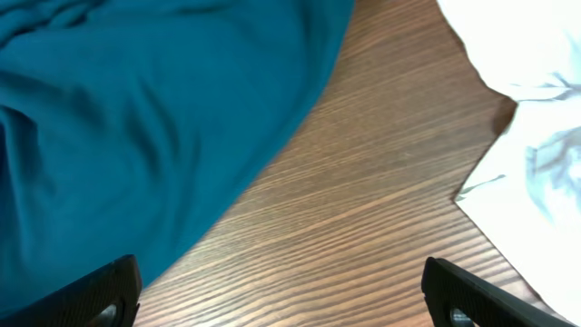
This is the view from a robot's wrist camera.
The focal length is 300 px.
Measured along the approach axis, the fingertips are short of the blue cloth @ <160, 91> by 19 centimetres.
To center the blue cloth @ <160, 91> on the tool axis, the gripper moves 12 centimetres to the left and 2 centimetres up.
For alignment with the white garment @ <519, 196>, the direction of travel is right.
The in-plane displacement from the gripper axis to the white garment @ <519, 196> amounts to 19 centimetres to the right and 5 centimetres down.
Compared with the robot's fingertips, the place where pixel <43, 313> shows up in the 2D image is lower.
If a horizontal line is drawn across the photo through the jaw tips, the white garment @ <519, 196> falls above it.
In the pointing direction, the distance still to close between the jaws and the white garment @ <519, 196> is 13 centimetres.
